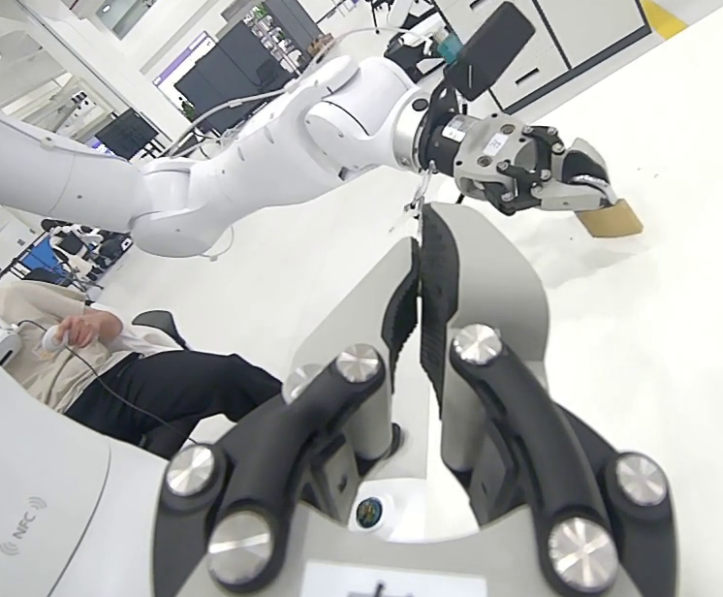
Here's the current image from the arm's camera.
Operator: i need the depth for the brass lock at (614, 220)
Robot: 36.9 cm
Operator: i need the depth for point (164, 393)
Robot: 112.7 cm
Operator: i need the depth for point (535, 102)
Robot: 210.7 cm
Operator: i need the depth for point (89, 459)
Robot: 39.7 cm
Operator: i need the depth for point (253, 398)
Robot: 111.8 cm
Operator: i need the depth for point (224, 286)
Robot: 340.1 cm
